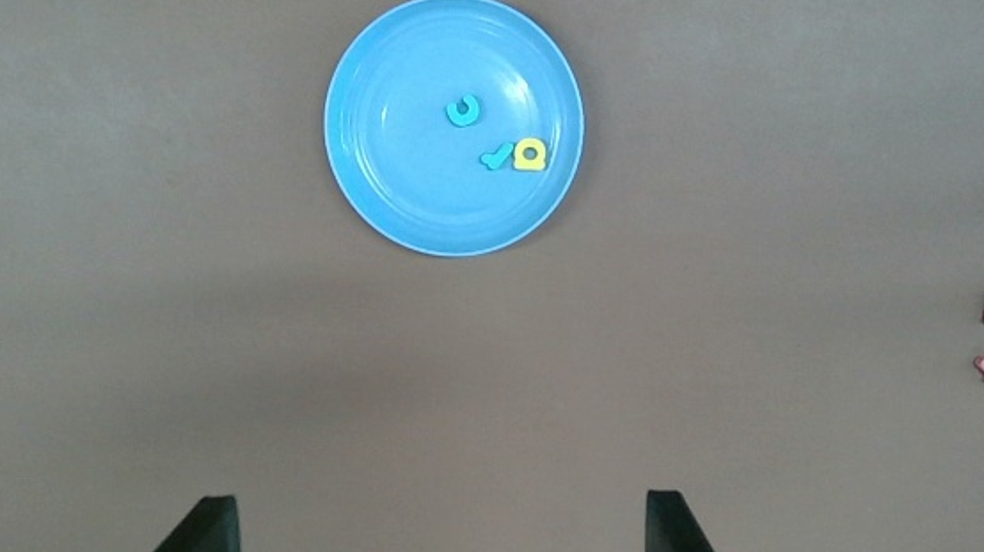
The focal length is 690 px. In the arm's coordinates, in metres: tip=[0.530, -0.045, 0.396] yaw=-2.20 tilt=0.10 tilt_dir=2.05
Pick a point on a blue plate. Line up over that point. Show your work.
Blue plate: pixel (396, 153)
Spot straight below the gripper: (498, 242)
Offset right in the picture ≈ -0.080 m
Offset up in the picture ≈ 0.069 m
Picture right, in the arm's axes = (cos(yaw), sin(yaw)) = (cos(-2.20), sin(-2.20)) = (-0.589, -0.808)
Picture up, in the arm's axes = (-sin(yaw), cos(yaw)) = (0.808, -0.589)
Move = offset right * picture right + offset up * picture up = -0.080 * (-0.589, -0.808) + 0.069 * (0.808, -0.589) = (0.103, 0.024) m
Goal = tip + move = (0.530, -0.045) + (0.103, 0.024) = (0.633, -0.021) m
Distance to move = sqrt(0.103^2 + 0.024^2) = 0.106 m
Lined up already (within 0.02 m)? 0.106 >= 0.02, so no
